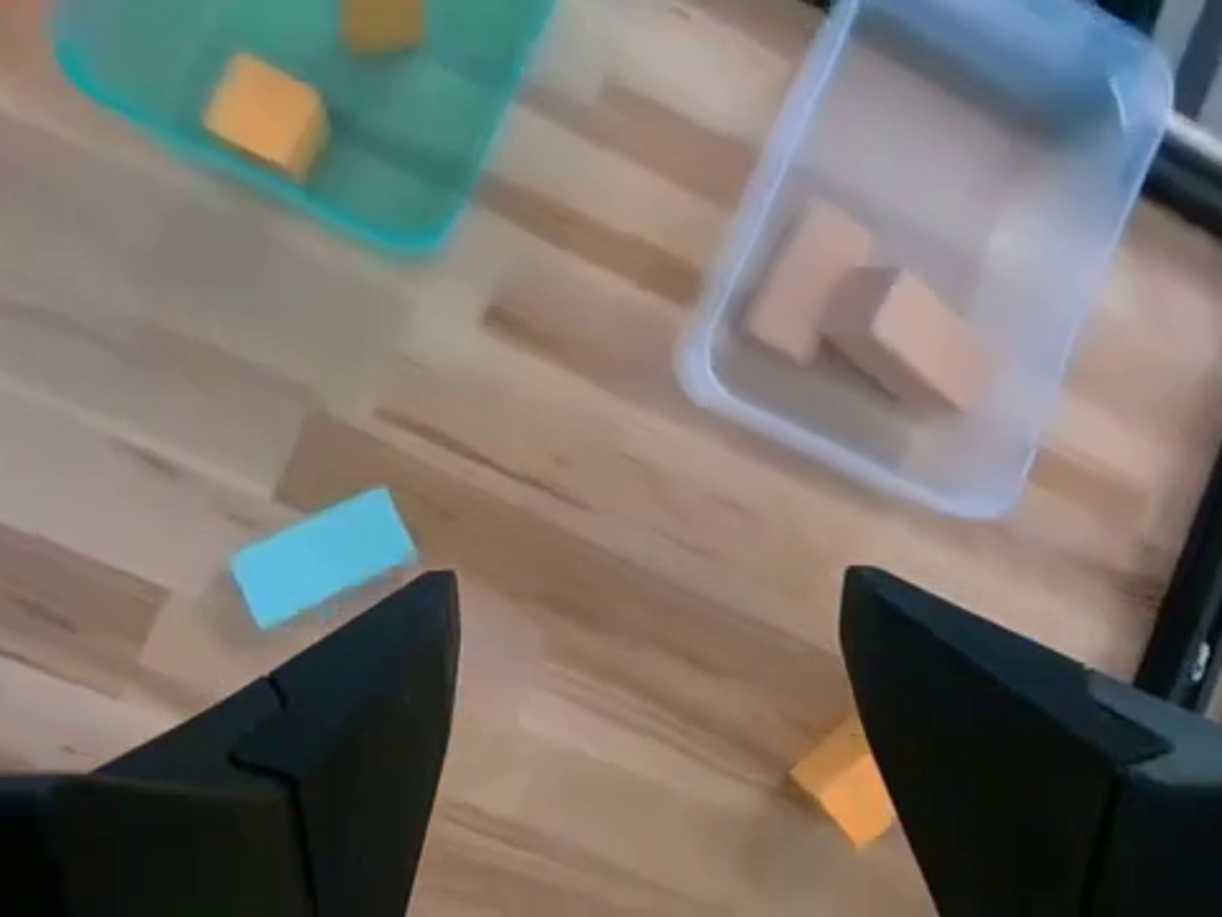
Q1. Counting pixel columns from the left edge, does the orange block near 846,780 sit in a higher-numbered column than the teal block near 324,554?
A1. Yes

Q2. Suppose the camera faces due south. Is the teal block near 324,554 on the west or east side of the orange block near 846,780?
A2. East

